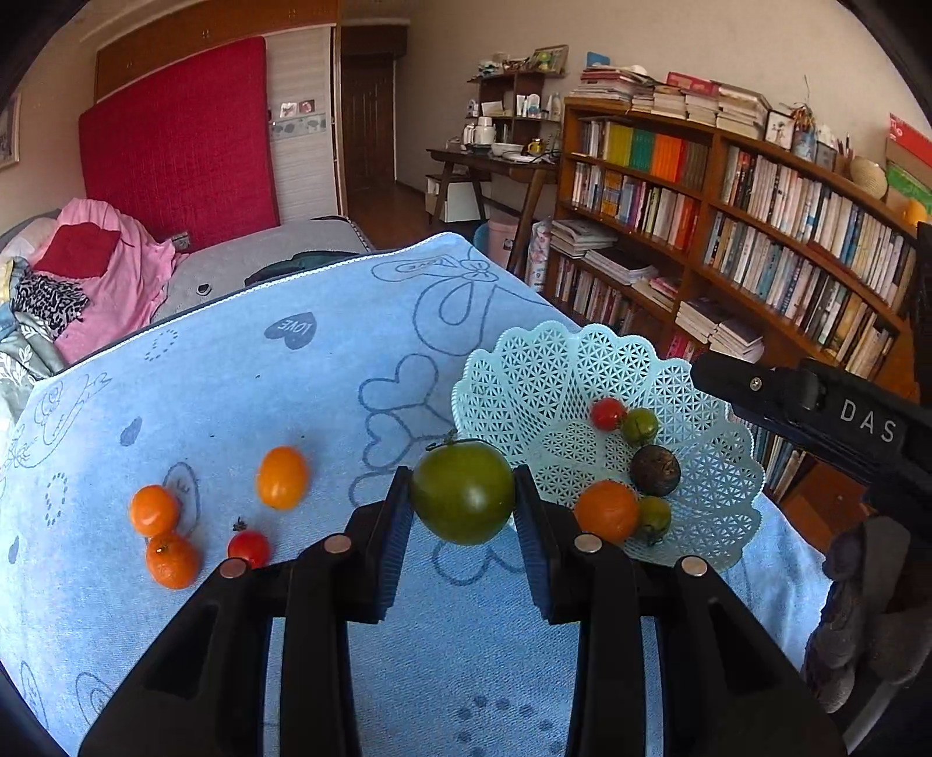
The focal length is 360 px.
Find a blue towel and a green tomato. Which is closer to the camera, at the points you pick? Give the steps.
Blue towel: pixel (344, 361), depth ~ 32.1 cm
Green tomato: pixel (461, 484), depth ~ 10.1 cm
Depths: 10.1 < 32.1
Answer: green tomato
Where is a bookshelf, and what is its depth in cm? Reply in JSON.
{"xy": [710, 201], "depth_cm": 88.6}
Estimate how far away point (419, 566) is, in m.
0.19
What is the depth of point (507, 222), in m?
2.06
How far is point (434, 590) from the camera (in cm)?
17.8
